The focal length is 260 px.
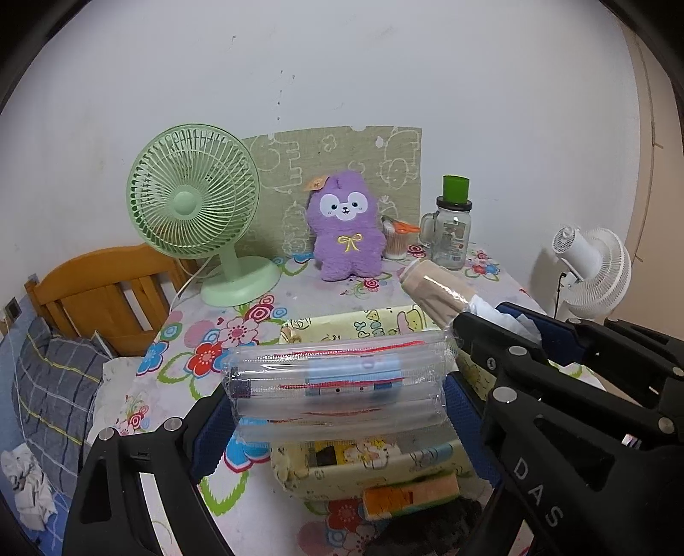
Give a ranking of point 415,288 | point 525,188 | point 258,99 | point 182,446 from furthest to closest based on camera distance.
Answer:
point 525,188, point 258,99, point 415,288, point 182,446

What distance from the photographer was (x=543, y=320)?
3.87 inches

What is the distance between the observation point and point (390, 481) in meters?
0.15

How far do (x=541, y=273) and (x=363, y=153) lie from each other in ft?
2.34

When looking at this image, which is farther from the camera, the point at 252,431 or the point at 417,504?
the point at 417,504

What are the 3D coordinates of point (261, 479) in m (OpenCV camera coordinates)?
(-0.082, 0.179, 0.207)

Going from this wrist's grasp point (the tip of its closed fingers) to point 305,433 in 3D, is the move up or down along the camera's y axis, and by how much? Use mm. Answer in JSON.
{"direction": "down", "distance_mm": 21}

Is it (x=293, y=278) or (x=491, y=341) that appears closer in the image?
(x=491, y=341)

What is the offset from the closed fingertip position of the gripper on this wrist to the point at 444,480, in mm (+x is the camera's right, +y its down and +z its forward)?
(76, 103, 24)

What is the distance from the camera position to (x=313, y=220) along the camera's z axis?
491mm

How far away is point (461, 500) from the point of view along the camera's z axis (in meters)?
0.16

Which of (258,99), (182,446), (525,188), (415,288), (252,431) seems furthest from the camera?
(525,188)

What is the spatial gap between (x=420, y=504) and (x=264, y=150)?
0.61 metres

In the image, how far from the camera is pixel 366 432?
10.3 centimetres

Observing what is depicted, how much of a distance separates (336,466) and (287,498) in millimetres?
113

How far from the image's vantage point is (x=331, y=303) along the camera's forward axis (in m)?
0.44

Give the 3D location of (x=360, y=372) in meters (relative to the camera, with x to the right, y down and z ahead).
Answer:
(0.006, 0.030, 0.102)

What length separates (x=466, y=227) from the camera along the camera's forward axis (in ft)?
1.51

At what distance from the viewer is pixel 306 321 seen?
250mm

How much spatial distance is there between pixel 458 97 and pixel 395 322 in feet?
1.79

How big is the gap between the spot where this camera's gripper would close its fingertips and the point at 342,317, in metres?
0.12

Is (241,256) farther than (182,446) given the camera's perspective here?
Yes

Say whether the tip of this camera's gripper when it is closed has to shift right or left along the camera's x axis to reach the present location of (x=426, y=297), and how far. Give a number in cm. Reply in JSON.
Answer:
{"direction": "right", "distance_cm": 4.3}

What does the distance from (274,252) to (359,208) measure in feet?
0.79

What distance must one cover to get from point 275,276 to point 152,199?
283 millimetres

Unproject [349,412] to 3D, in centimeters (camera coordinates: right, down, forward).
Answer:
(0.2, 4.6, 10.0)

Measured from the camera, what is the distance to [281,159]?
0.49 m
